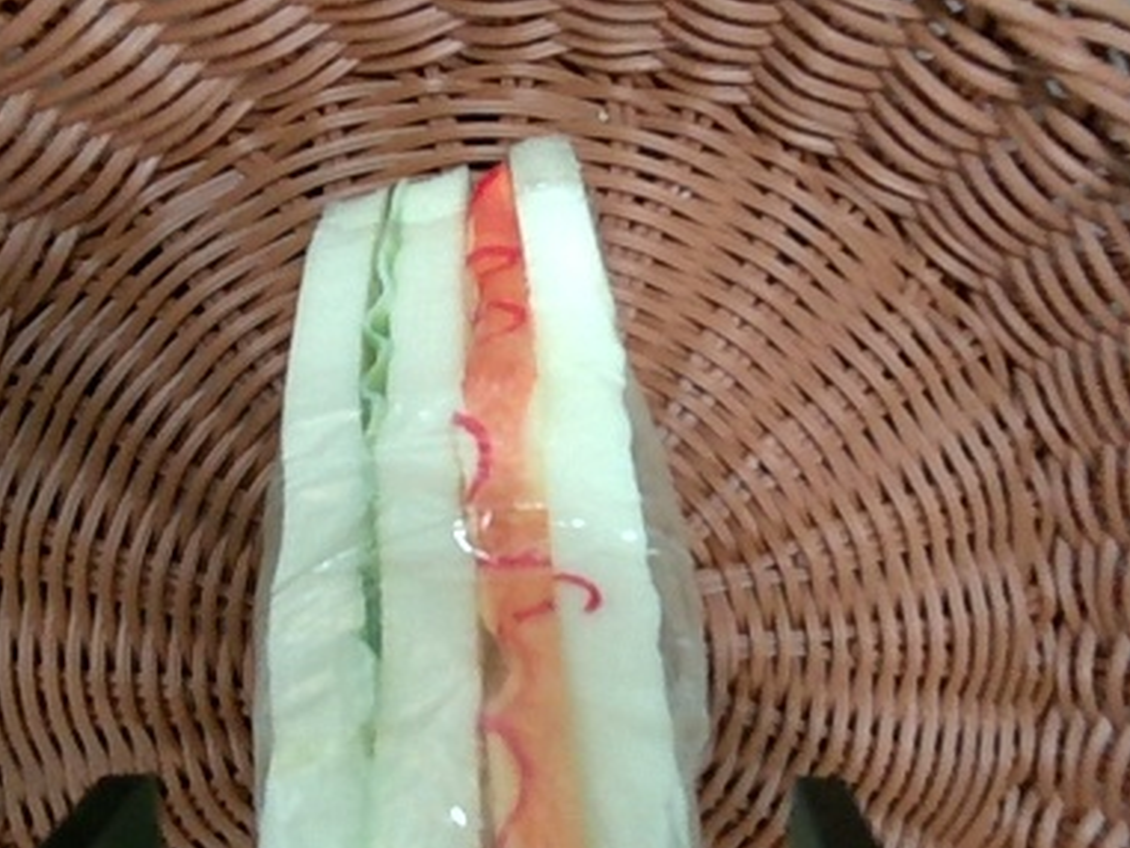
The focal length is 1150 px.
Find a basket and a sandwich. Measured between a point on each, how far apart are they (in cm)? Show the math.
Basket: pixel (1036, 303), depth: about 20.7 cm
Sandwich: pixel (473, 689), depth: about 13.3 cm
Difference across the image: about 10.9 cm
Depth difference = 20.7 - 13.3 = 7.4 cm
Total distance = sqrt(difference across the image^2 + depth difference^2) = sqrt(10.9^2 + 7.4^2) = 13.2 cm
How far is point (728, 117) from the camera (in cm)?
21.4
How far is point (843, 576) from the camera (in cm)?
22.3
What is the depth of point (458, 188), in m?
0.185
